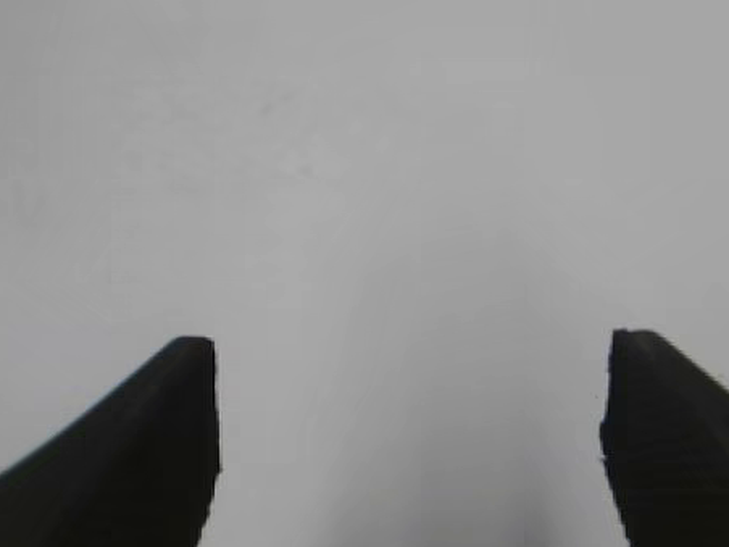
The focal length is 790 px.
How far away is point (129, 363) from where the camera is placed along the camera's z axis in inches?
14.89

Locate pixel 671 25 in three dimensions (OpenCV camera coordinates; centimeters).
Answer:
(20.4, -16.5, 50.7)

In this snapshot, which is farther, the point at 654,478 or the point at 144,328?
the point at 144,328

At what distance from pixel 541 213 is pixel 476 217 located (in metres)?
0.036

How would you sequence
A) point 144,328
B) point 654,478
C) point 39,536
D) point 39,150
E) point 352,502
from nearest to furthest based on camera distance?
point 39,536 → point 654,478 → point 352,502 → point 144,328 → point 39,150

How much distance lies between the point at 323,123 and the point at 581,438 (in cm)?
22.9

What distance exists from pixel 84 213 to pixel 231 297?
9.6 cm

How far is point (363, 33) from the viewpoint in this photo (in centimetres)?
50.4

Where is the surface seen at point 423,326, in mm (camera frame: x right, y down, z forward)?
(29, 26, 386)

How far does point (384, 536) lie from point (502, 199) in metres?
0.188

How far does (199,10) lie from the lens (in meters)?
0.517

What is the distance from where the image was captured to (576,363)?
0.374m

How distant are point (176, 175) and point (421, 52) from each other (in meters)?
0.172

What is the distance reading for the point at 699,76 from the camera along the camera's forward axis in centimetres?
48.0

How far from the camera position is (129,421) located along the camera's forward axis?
9.4cm

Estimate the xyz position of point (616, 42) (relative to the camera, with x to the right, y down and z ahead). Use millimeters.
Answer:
(164, -150, 498)

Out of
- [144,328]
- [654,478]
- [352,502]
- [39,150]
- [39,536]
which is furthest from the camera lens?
[39,150]

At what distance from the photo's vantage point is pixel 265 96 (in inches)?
18.67

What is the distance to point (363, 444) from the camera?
1.164 ft

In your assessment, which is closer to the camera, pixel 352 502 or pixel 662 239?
pixel 352 502

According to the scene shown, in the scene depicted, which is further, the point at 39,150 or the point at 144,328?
the point at 39,150

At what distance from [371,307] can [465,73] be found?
0.586ft

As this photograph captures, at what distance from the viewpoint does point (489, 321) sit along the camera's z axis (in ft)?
1.269
